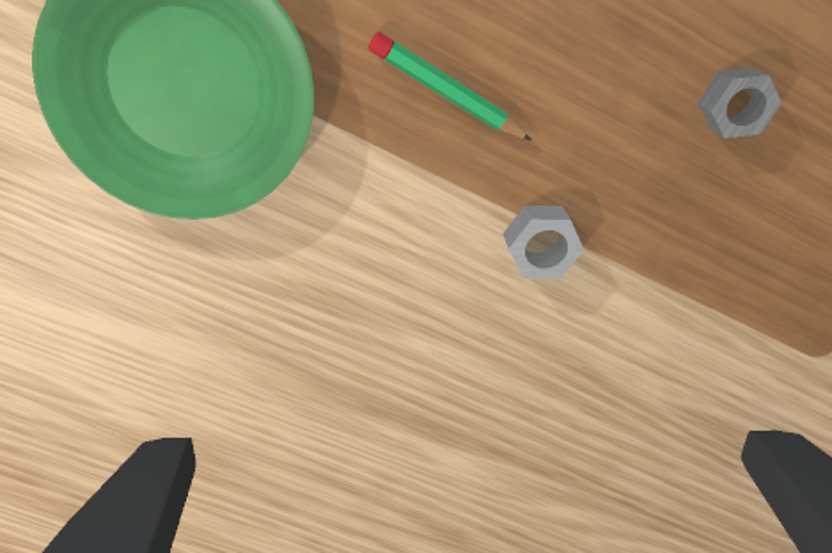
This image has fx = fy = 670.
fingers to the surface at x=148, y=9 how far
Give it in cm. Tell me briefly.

My estimate: 31.6 cm.

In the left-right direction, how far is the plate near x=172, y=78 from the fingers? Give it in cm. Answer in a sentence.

That's 12.2 cm to the left.

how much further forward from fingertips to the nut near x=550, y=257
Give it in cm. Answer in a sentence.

That'd be 28.2 cm.

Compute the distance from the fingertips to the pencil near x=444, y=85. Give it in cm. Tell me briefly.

Approximately 28.2 cm.

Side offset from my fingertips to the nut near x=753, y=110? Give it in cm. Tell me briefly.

About 19.2 cm to the right.

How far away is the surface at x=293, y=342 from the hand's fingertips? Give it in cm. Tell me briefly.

Estimated at 35.2 cm.

